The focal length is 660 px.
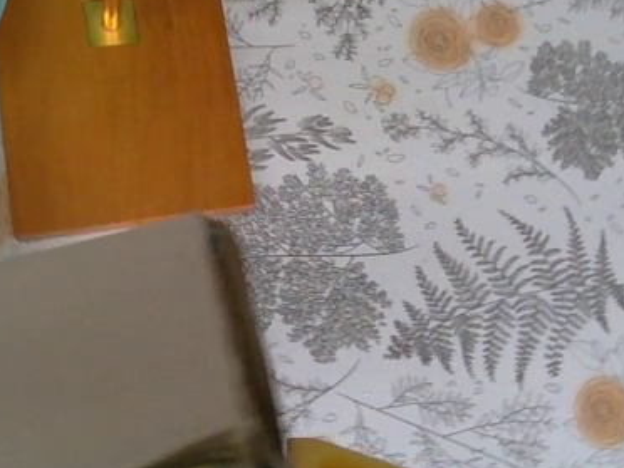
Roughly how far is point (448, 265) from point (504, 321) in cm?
4.5

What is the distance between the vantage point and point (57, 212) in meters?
0.308

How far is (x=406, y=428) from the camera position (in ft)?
1.176

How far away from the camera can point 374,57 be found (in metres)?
0.386

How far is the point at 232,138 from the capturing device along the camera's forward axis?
337 mm

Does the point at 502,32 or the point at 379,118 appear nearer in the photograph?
the point at 379,118

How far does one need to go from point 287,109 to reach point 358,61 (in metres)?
0.054

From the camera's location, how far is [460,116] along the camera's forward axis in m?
0.396

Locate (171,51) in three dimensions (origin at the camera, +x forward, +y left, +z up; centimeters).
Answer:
(33.5, 7.3, 9.5)

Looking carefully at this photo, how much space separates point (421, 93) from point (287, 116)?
8.4 centimetres

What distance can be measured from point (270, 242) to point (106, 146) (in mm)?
99

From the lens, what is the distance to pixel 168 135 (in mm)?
328

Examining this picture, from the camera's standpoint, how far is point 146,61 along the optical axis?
0.330 metres

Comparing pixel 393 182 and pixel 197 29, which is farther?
pixel 393 182

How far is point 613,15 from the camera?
43.8 cm

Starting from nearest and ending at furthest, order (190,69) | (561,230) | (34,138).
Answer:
(34,138)
(190,69)
(561,230)

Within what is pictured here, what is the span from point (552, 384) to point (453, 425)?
0.066 metres

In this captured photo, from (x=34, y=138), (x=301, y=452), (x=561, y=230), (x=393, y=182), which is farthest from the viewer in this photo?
(x=561, y=230)

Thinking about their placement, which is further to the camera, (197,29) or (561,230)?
(561,230)

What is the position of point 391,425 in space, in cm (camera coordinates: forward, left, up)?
(35.6, -4.2, -10.2)

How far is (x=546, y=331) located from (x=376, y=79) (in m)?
0.176

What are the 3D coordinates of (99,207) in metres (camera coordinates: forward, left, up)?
(0.314, 0.104, 0.013)

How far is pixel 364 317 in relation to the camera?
361 mm
